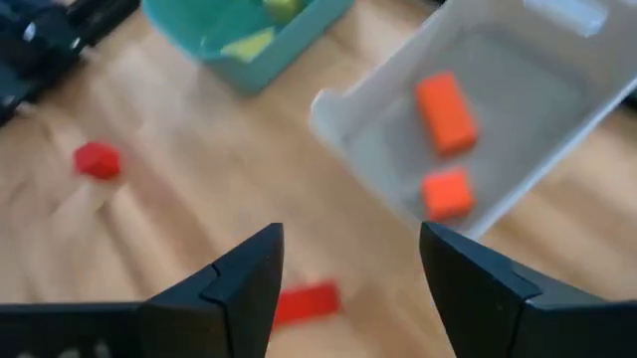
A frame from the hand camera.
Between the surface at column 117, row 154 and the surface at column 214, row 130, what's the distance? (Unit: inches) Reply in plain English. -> Taking depth into account, the surface at column 117, row 154 and the surface at column 214, row 130 are 4.6 inches apart.
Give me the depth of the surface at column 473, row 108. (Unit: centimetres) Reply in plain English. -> The surface at column 473, row 108 lies at roughly 28.4 centimetres from the camera.
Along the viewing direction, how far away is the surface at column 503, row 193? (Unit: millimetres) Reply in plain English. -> The z-distance from the camera to the surface at column 503, row 193 is 255 millimetres.
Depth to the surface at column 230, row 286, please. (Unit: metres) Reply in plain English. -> The distance between the lens and the surface at column 230, row 286 is 0.064 metres.
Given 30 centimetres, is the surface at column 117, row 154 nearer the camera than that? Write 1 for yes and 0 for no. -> 0
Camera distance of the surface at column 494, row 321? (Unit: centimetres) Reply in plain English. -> From the viewpoint of this photo, the surface at column 494, row 321 is 6.7 centimetres away.
